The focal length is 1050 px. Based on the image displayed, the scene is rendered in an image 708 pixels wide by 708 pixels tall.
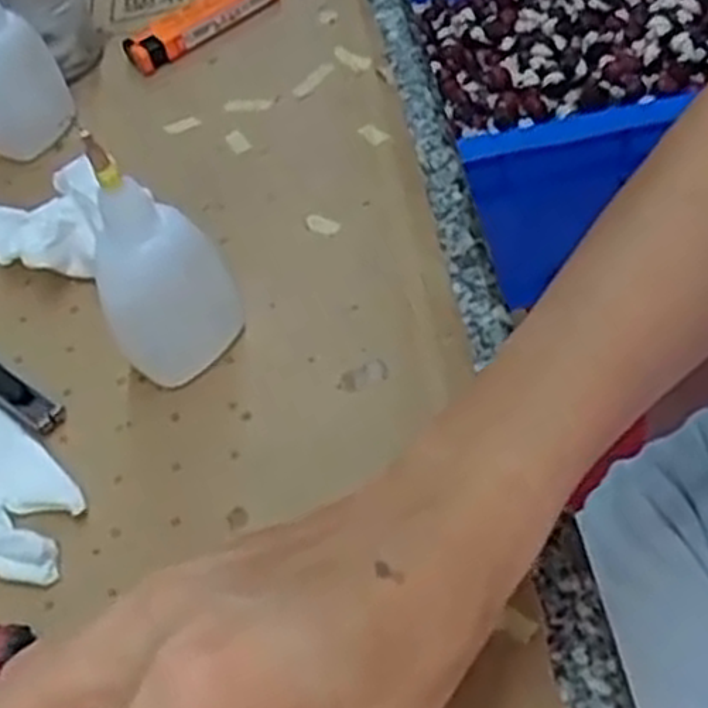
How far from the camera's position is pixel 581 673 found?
30.3 centimetres

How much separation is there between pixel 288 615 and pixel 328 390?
12.9cm

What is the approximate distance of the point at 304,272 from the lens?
39.6cm

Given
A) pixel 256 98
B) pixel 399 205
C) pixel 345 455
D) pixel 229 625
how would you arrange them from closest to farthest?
pixel 229 625 < pixel 345 455 < pixel 399 205 < pixel 256 98

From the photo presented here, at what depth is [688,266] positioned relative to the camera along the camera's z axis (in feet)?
1.058

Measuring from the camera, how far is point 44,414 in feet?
1.207

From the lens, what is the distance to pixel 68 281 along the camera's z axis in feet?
1.352

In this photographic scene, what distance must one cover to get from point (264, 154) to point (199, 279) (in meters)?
0.113

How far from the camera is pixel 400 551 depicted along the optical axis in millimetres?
258

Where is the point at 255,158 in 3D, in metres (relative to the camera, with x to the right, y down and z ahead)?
(-0.042, -0.083, 0.443)

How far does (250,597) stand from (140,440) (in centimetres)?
12.8

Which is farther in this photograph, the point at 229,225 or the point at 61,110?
the point at 61,110

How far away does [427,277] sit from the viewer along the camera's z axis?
386 mm

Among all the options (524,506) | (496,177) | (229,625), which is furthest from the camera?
(496,177)

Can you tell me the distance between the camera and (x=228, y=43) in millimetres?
497

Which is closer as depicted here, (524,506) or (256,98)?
(524,506)

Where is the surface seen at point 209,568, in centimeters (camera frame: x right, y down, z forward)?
(-3.4, 5.0, 25.6)

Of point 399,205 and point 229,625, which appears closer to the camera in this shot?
point 229,625

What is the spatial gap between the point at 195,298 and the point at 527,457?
0.430 ft

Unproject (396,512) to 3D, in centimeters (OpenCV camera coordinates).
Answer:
(1.1, 4.0, 27.2)

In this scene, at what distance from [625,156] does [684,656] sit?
32.1 centimetres

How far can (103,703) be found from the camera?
0.819 ft

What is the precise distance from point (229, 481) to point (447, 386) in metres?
0.079
